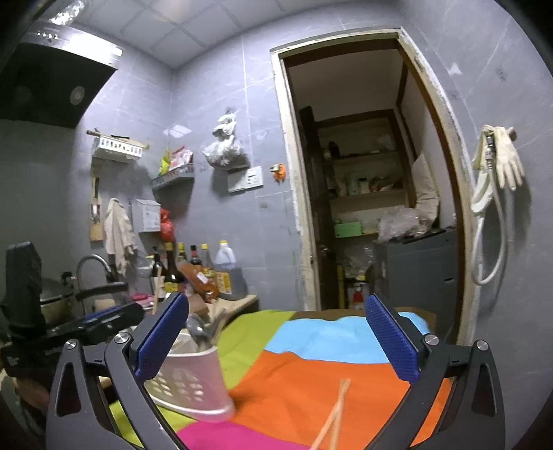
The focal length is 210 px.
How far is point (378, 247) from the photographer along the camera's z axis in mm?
1210

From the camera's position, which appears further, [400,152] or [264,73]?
[400,152]

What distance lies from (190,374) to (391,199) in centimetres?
208.7

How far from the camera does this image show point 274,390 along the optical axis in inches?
10.97

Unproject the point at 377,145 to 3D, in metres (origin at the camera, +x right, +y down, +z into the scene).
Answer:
(1.031, -0.851, 1.816)

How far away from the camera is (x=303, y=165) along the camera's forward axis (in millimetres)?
859

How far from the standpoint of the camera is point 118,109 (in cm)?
76.8

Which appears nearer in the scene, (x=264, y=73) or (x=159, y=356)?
(x=159, y=356)

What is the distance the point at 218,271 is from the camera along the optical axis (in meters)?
0.87

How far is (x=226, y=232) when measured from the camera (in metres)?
0.95

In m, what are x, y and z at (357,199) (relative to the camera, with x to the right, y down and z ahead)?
(0.812, -0.312, 1.954)

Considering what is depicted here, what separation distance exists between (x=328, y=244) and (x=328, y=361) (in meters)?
1.31

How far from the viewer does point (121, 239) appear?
2.551 ft

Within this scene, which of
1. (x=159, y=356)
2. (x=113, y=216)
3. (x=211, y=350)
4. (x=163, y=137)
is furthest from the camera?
(x=163, y=137)

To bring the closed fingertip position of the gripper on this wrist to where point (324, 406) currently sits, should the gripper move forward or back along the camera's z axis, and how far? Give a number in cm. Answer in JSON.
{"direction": "forward", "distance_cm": 9.4}

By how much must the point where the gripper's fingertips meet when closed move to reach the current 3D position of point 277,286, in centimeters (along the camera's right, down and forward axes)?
(1.1, 19.4, 74.1)

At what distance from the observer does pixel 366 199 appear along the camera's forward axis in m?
1.92

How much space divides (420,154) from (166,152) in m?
1.72

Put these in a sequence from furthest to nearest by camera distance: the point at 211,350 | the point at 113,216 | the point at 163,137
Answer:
the point at 163,137 > the point at 113,216 > the point at 211,350

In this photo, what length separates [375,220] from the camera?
1.89 metres

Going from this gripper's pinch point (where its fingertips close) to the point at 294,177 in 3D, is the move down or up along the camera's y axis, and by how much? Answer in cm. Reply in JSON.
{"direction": "up", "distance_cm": 25.5}

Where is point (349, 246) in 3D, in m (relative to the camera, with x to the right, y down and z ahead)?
(0.718, 0.146, 1.934)

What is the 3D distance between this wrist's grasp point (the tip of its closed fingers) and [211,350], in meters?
0.17

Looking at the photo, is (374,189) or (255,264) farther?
(374,189)

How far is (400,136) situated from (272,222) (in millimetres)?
1694

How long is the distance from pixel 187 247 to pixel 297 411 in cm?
97.7

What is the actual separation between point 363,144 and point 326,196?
84.8cm
